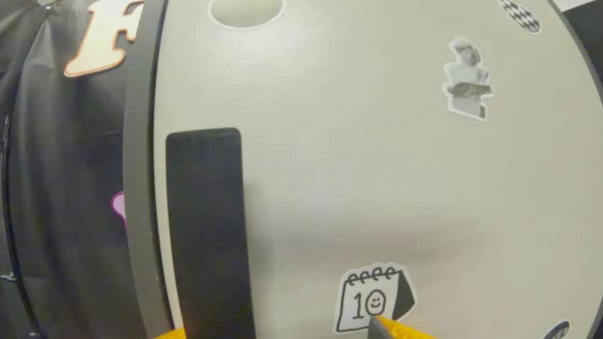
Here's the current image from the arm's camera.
the point at [112, 127] observed depth ... 22.7 inches
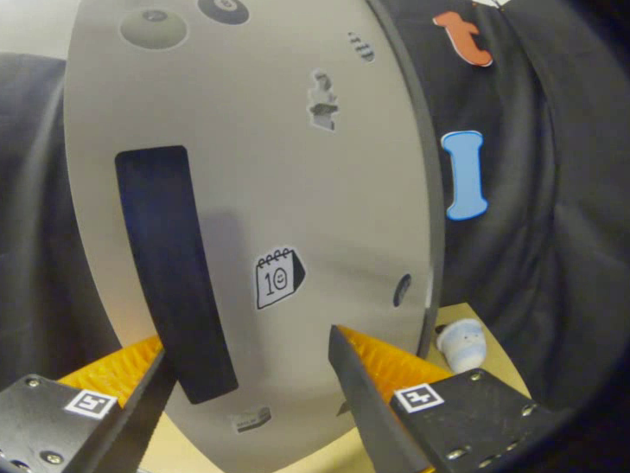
the point at [484, 240] observed depth ... 33.4 inches
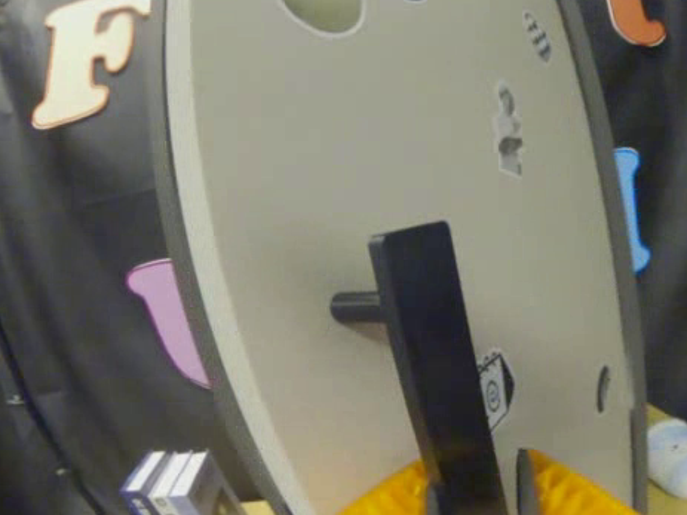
the point at [662, 207] observed depth ... 33.1 inches
